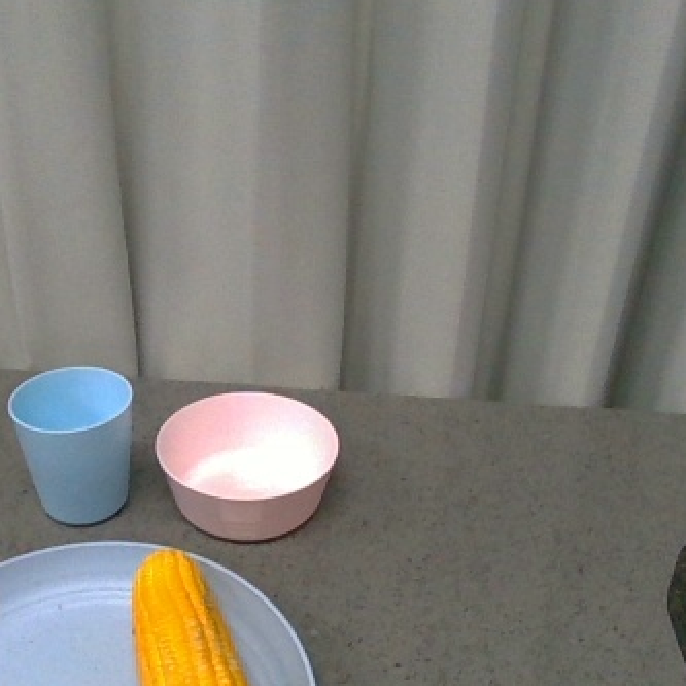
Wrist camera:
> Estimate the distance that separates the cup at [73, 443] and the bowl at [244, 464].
14.2cm
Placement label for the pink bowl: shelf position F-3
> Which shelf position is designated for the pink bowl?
The pink bowl is designated for shelf position F-3.
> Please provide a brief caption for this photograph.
Tableware and corn before a curtain
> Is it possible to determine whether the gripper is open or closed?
No, too little of the gripper is visible to determine whether it is open or closed.
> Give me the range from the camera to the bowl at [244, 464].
58.6cm
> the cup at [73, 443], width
6.7cm
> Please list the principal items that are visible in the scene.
Cup, bowl, plate, corn, curtain
